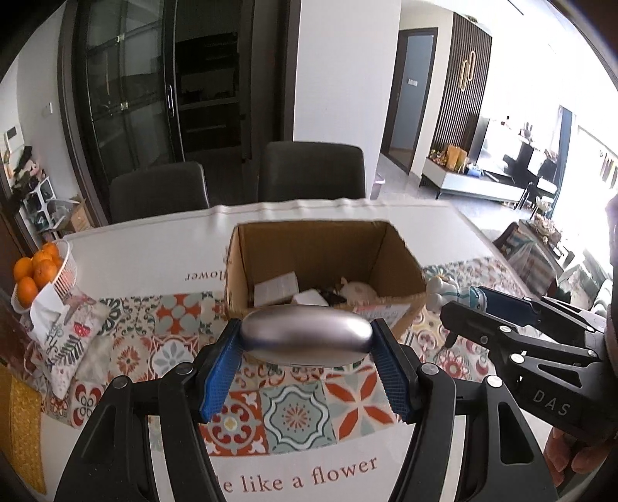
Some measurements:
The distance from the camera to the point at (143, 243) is 506 mm.
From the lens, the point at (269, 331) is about 92 mm away.
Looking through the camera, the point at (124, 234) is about 526 mm away.
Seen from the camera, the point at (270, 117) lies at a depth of 1334 mm.
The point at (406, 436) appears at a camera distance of 251 mm.
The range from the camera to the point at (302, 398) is 297 mm.
